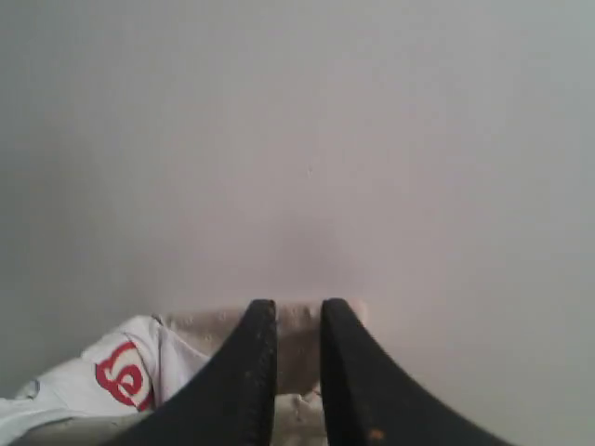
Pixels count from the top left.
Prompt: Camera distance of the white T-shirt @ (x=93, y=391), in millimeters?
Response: 503 mm

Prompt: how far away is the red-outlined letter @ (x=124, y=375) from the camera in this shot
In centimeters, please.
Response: 54.2 cm

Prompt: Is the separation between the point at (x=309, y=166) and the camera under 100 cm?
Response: yes

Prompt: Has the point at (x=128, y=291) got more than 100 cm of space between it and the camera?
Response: no

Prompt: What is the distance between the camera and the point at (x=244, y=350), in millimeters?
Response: 89 mm

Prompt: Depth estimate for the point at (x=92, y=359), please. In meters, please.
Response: 0.517 m

